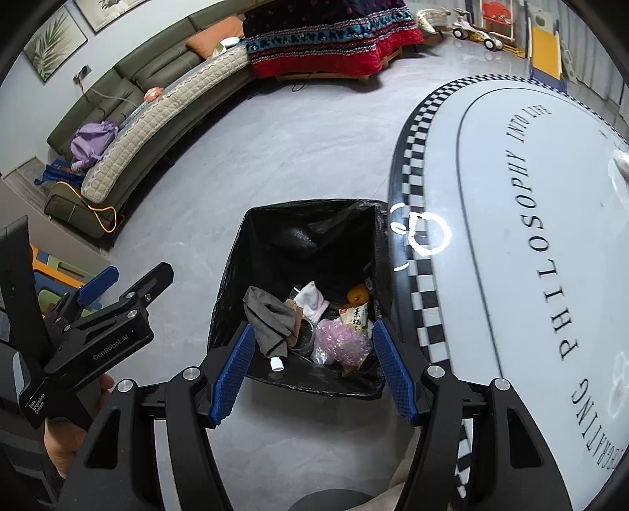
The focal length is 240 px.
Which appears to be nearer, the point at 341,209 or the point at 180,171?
the point at 341,209

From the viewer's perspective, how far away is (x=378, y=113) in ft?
3.013

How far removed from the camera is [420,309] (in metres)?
0.150

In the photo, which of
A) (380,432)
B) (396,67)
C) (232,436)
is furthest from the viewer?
(396,67)

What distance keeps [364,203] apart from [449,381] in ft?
1.246

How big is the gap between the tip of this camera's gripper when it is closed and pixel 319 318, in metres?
0.468

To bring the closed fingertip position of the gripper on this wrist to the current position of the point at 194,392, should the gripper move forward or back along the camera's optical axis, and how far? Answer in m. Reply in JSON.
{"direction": "back", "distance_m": 0.064}

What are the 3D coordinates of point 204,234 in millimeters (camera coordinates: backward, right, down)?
(-879, -432, -120)

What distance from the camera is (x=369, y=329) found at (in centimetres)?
51.0

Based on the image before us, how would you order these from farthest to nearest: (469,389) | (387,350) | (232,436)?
(232,436) → (387,350) → (469,389)

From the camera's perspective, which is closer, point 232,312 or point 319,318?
point 232,312

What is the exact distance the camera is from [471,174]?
7.11 inches

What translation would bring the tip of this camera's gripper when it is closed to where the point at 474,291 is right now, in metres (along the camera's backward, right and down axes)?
(-0.013, 0.111, -0.018)

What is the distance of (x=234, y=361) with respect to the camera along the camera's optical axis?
0.086m

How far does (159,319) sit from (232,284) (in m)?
0.537

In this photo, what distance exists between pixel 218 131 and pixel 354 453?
1.694 meters

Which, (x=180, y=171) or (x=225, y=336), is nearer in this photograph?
(x=225, y=336)

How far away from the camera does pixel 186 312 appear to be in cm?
74.4

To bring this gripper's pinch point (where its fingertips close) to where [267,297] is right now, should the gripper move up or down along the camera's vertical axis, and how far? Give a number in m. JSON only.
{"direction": "down", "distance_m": 0.035}

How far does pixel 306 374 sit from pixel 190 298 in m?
0.559

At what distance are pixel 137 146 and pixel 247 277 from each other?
1.177m

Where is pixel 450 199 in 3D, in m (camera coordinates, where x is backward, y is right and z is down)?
(-0.176, 0.115, -0.055)

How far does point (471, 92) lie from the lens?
0.235m

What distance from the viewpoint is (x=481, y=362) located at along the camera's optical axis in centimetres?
12.1

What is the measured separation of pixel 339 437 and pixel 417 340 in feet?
1.582

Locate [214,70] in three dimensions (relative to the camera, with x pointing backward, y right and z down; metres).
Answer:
(-1.033, -0.616, -1.197)

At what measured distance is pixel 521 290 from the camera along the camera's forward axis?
0.129m
